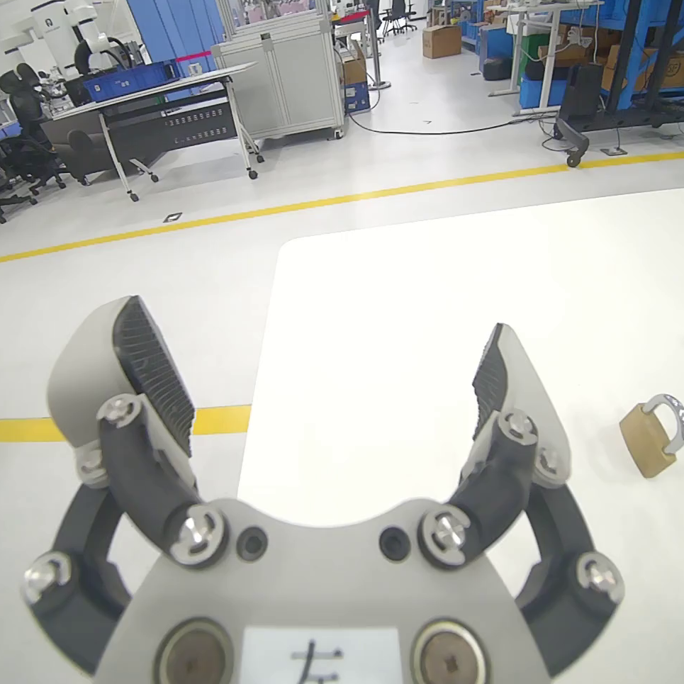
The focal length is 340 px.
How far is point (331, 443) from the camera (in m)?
0.297
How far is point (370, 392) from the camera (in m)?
0.325
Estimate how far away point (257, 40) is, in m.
2.469
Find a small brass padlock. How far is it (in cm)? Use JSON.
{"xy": [647, 441], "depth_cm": 23.0}
